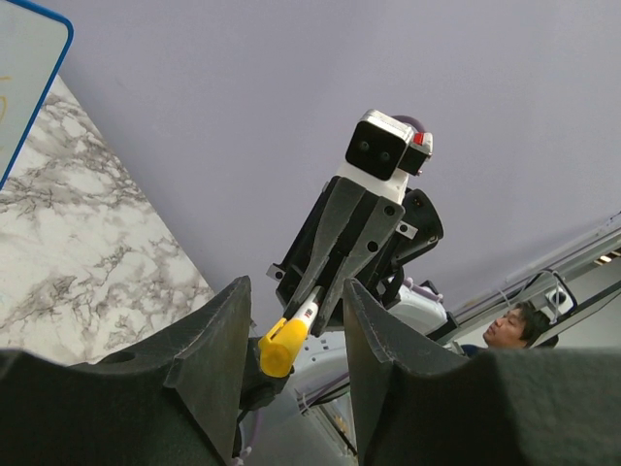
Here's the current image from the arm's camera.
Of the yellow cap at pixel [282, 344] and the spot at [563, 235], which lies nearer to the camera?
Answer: The yellow cap at pixel [282, 344] is the nearer one.
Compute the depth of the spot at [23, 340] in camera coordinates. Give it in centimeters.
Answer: Roughly 37.6 centimeters.
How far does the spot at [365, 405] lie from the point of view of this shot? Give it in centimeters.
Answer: I'd estimate 8.7 centimeters.
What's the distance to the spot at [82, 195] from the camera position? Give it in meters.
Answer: The spot at [82, 195] sits about 0.580 meters away.
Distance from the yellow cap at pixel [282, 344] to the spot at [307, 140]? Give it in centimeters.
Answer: approx 65.7 centimeters
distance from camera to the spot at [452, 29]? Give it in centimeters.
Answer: 67.8 centimeters or so.
